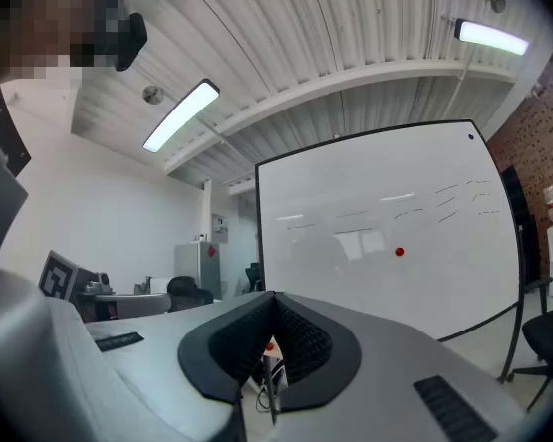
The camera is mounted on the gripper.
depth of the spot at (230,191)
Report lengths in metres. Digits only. 3.99
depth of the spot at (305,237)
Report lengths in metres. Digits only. 0.67
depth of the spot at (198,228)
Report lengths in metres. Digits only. 3.23
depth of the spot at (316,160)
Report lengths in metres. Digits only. 0.72
